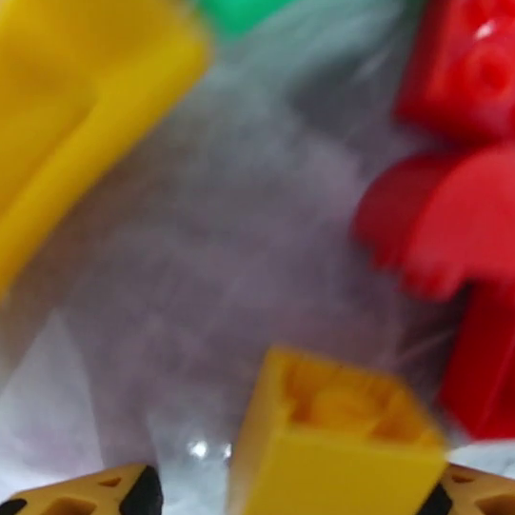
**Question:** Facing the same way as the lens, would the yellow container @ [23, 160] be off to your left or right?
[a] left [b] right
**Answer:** [a]

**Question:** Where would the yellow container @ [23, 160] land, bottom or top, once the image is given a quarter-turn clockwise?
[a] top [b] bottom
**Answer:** [a]

